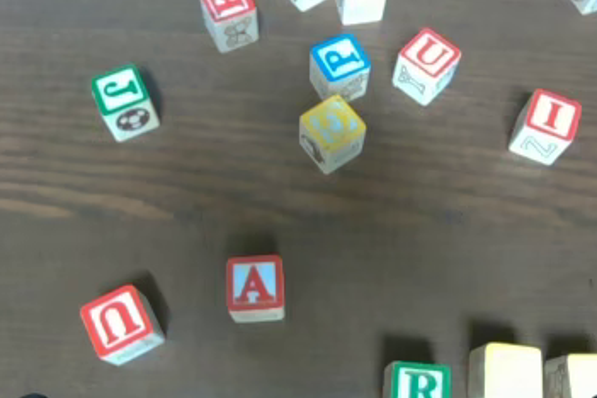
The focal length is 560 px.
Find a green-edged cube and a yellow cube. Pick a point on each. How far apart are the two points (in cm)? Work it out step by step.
Green-edged cube: pixel (126, 106), depth: about 33.0 cm
Yellow cube: pixel (330, 126), depth: about 33.0 cm
Difference in the image plane: about 12.3 cm
Depth difference = 33.0 - 33.0 = 0.0 cm
Distance = sqrt(difference in the image plane^2 + depth difference^2) = sqrt(12.3^2 + 0.0^2) = 12.3 cm
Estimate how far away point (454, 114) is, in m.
0.371
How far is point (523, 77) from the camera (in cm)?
38.4
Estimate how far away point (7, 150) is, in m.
0.351
